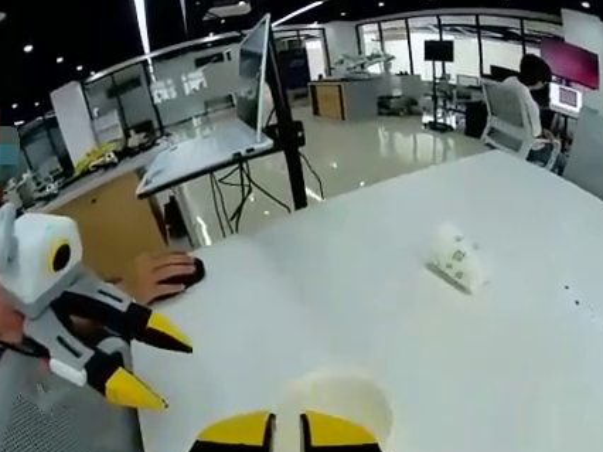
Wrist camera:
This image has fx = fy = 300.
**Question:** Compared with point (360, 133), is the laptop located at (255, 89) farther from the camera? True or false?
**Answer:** false

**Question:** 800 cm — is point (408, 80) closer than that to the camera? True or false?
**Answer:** true

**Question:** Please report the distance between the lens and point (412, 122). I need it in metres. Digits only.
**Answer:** 4.458

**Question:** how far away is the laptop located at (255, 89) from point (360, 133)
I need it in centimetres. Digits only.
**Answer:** 374.9

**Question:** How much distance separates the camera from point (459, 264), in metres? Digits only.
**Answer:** 0.369

